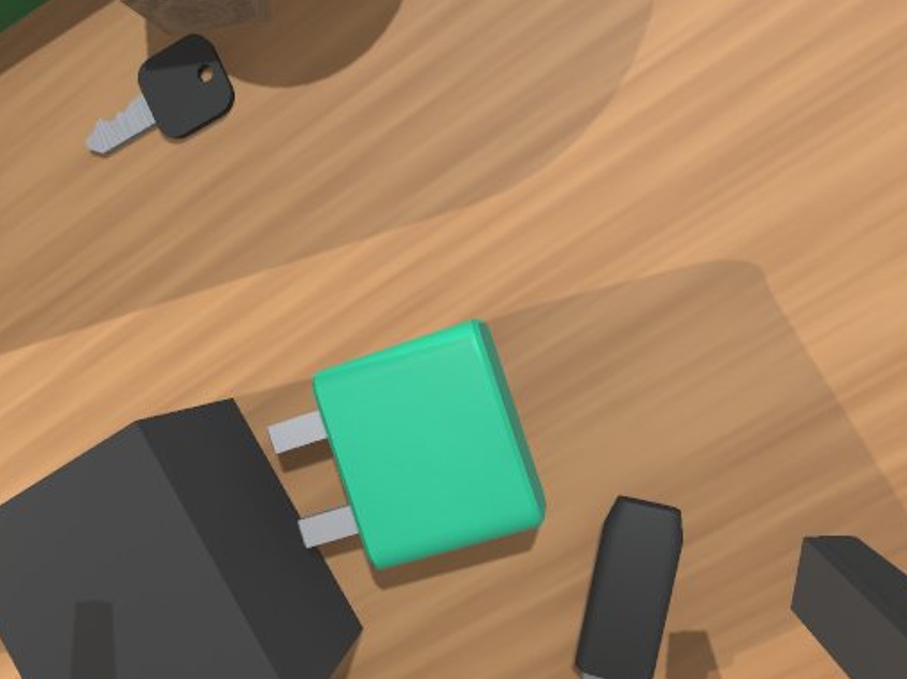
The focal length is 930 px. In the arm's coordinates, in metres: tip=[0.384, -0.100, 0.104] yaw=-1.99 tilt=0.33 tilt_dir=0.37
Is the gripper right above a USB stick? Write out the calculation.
USB stick: pixel (626, 611)
Where the gripper would land: (455, 480)
Offset right in the picture ≈ 0.035 m
Offset up in the picture ≈ -0.028 m
Picture right, in the arm's axes = (cos(yaw), sin(yaw)) = (cos(-1.99), sin(-1.99)) = (-0.407, -0.913)
Picture up, in the arm's axes = (-sin(yaw), cos(yaw)) = (0.913, -0.407)
Move = offset right × picture right + offset up × picture up = 0.035 × (-0.407, -0.913) + (-0.028) × (0.913, -0.407) = (-0.040, -0.021) m
New position = tip + move = (0.384, -0.100) + (-0.040, -0.021) = (0.344, -0.121) m
Length of the move = √((-0.040)² + (-0.021)²) = 0.045 m
Lined up (within 0.02 m)? 0.045 ≥ 0.02, so no
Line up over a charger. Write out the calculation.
Charger: pixel (420, 448)
Where the gripper would land: (455, 480)
Offset right in the picture ≈ -0.007 m
Offset up in the picture ≈ 0.007 m
Picture right, in the arm's axes = (cos(yaw), sin(yaw)) = (cos(-1.99), sin(-1.99)) = (-0.407, -0.913)
Picture up, in the arm's axes = (-sin(yaw), cos(yaw)) = (0.913, -0.407)
Move = offset right × picture right + offset up × picture up = -0.007 × (-0.407, -0.913) + 0.007 × (0.913, -0.407) = (0.009, 0.004) m
New position = tip + move = (0.384, -0.100) + (0.009, 0.004) = (0.393, -0.096) m
Length of the move = √(0.009² + 0.004²) = 0.010 m
Lined up already (within 0.02 m)? 0.010 < 0.02, so yes
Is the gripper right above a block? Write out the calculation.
Block: pixel (164, 602)
Where the gripper would land: (455, 480)
Offset right in the picture ≈ -0.052 m
Offset up in the picture ≈ -0.022 m
Picture right, in the arm's axes = (cos(yaw), sin(yaw)) = (cos(-1.99), sin(-1.99)) = (-0.407, -0.913)
Picture up, in the arm's axes = (-sin(yaw), cos(yaw)) = (0.913, -0.407)
Move = offset right × picture right + offset up × picture up = -0.052 × (-0.407, -0.913) + (-0.022) × (0.913, -0.407) = (0.001, 0.056) m
New position = tip + move = (0.384, -0.100) + (0.001, 0.056) = (0.385, -0.044) m
Length of the move = √(0.001² + 0.056²) = 0.056 m
Lined up (within 0.02 m)? 0.056 ≥ 0.02, so no
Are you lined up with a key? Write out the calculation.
Key: pixel (171, 95)
Where the gripper would land: (455, 480)
Offset right in the picture ≈ -0.072 m
Offset up in the picture ≈ 0.084 m
Picture right, in the arm's axes = (cos(yaw), sin(yaw)) = (cos(-1.99), sin(-1.99)) = (-0.407, -0.913)
Picture up, in the arm's axes = (-sin(yaw), cos(yaw)) = (0.913, -0.407)
Move = offset right × picture right + offset up × picture up = -0.072 × (-0.407, -0.913) + 0.084 × (0.913, -0.407) = (0.106, 0.032) m
New position = tip + move = (0.384, -0.100) + (0.106, 0.032) = (0.490, -0.068) m
Length of the move = √(0.106² + 0.032²) = 0.111 m
Lined up (within 0.02 m)? 0.111 ≥ 0.02, so no
